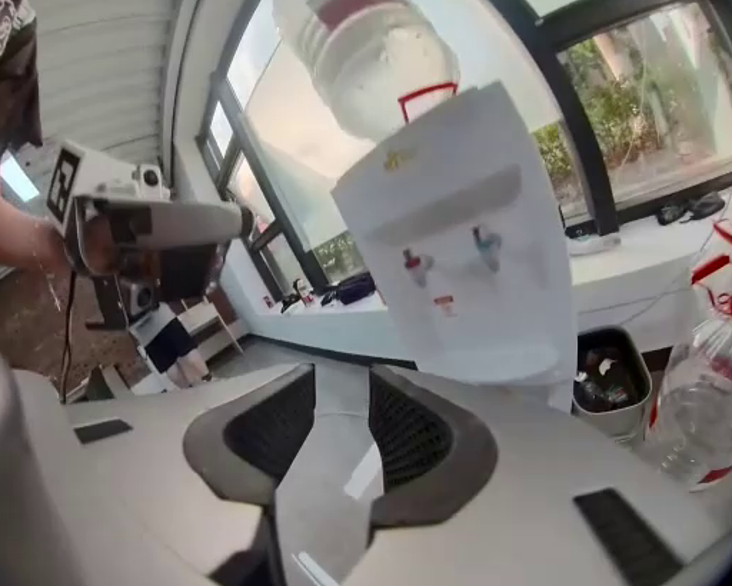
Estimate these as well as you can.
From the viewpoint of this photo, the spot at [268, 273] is 235 centimetres away.
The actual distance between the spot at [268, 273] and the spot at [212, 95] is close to 204 centimetres.
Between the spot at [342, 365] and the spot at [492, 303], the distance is 124 centimetres.
